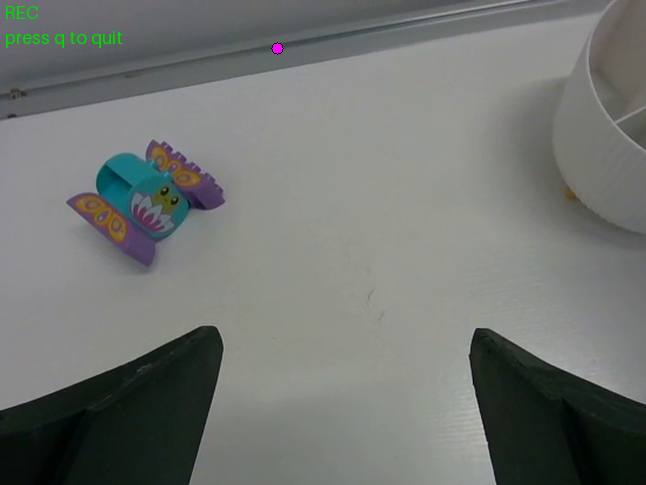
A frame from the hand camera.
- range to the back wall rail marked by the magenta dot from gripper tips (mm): 372
